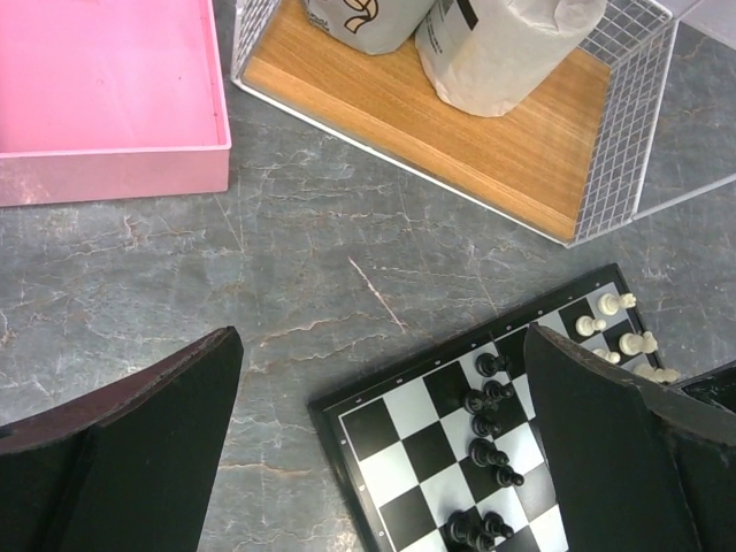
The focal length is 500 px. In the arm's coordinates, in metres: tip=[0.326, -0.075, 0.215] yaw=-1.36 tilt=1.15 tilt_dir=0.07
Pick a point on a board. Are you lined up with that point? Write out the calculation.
Board: at (392, 422)
Where the gripper would land if lowered vertically: (289, 375)
Error right in the image ≈ 0.068 m
Error up in the image ≈ -0.031 m
Image right, in the arm's axes = (cos(yaw), sin(yaw)) = (cos(-1.36), sin(-1.36)) = (0.209, -0.978)
Image up, in the arm's axes = (-sin(yaw), cos(yaw)) = (0.978, 0.209)
Move = error right × image right + error up × image up = 0.068 × (0.209, -0.978) + (-0.031) × (0.978, 0.209) = (-0.016, -0.073) m
Goal = tip + move = (0.326, -0.075) + (-0.016, -0.073) = (0.310, -0.148) m
Distance to move = √((-0.016)² + (-0.073)²) = 0.075 m
Lined up (within 0.02 m)? 0.075 ≥ 0.02, so no
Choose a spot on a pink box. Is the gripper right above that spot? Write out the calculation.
Pink box: at (60, 106)
Where the gripper would land if lowered vertically: (289, 375)
Error right in the image ≈ -0.159 m
Error up in the image ≈ 0.169 m
Image right, in the arm's axes = (cos(yaw), sin(yaw)) = (cos(-1.36), sin(-1.36)) = (0.209, -0.978)
Image up, in the arm's axes = (-sin(yaw), cos(yaw)) = (0.978, 0.209)
Move = error right × image right + error up × image up = -0.159 × (0.209, -0.978) + 0.169 × (0.978, 0.209) = (0.132, 0.191) m
Goal = tip + move = (0.326, -0.075) + (0.132, 0.191) = (0.458, 0.116) m
Distance to move = √(0.132² + 0.191²) = 0.232 m
Lined up (within 0.02 m)? 0.232 ≥ 0.02, so no
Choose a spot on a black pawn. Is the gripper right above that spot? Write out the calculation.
Black pawn: at (487, 428)
Where the gripper would land if lowered vertically: (289, 375)
Error right in the image ≈ 0.135 m
Error up in the image ≈ -0.035 m
Image right, in the arm's axes = (cos(yaw), sin(yaw)) = (cos(-1.36), sin(-1.36)) = (0.209, -0.978)
Image up, in the arm's axes = (-sin(yaw), cos(yaw)) = (0.978, 0.209)
Move = error right × image right + error up × image up = 0.135 × (0.209, -0.978) + (-0.035) × (0.978, 0.209) = (-0.006, -0.139) m
Goal = tip + move = (0.326, -0.075) + (-0.006, -0.139) = (0.320, -0.214) m
Distance to move = √((-0.006)² + (-0.139)²) = 0.139 m
Lined up (within 0.02 m)? 0.139 ≥ 0.02, so no
